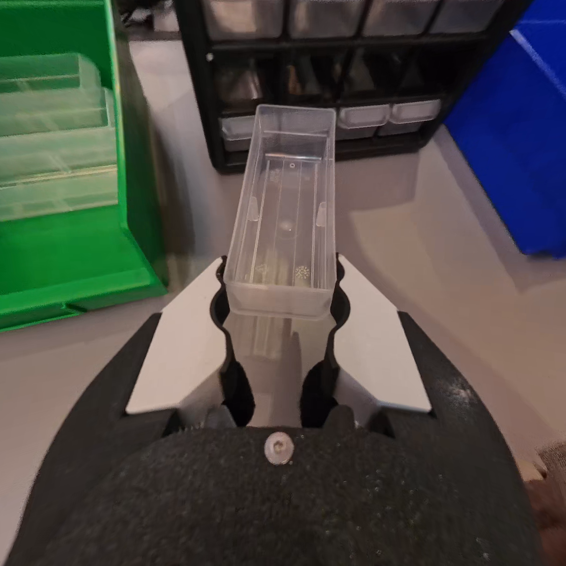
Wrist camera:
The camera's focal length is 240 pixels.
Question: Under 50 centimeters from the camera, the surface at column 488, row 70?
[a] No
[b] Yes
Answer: [b]

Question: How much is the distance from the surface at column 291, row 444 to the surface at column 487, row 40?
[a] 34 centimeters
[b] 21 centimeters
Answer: [a]

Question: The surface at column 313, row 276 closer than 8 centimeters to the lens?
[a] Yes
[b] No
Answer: [b]

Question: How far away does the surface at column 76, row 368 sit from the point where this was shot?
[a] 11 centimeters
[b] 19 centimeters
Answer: [b]

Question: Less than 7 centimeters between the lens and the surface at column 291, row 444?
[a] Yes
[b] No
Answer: [a]

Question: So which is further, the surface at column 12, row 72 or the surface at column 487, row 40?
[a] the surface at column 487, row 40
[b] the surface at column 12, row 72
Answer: [b]

